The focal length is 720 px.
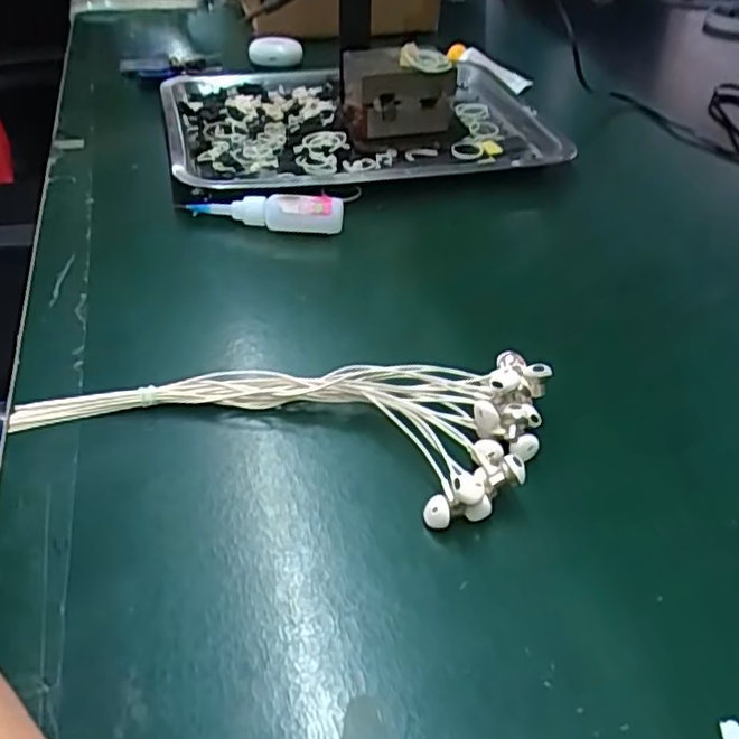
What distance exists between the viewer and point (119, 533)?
0.338 metres

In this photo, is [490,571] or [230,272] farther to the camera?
[230,272]

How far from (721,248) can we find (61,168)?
0.564 m

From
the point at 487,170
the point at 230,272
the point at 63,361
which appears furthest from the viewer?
the point at 487,170

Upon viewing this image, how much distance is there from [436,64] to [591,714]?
0.510 meters

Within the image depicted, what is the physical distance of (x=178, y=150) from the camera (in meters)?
0.602

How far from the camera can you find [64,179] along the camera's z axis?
610 millimetres

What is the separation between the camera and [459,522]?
34.8 cm

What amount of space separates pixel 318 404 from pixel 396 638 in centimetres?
14.6

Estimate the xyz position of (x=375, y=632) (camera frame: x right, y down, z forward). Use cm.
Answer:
(0.3, 11.2, 30.5)

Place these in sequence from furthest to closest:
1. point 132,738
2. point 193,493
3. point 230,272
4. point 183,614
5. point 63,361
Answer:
point 230,272
point 63,361
point 193,493
point 183,614
point 132,738

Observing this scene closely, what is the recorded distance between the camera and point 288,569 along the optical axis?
32.7 cm

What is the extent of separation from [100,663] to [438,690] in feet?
0.451

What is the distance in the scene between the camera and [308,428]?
0.407 m

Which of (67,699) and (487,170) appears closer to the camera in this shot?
(67,699)

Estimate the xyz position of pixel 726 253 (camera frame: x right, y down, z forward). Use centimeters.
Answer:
(29.3, -9.5, 58.8)

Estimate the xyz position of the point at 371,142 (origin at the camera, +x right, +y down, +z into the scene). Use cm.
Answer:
(0.1, -20.1, 63.7)

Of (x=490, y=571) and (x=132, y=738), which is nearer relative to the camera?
(x=132, y=738)

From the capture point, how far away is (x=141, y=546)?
0.334 m

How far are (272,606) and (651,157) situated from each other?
566mm

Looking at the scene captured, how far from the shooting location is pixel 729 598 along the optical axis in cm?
32.2

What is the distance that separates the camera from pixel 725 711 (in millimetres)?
282

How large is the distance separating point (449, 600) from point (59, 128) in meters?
0.587
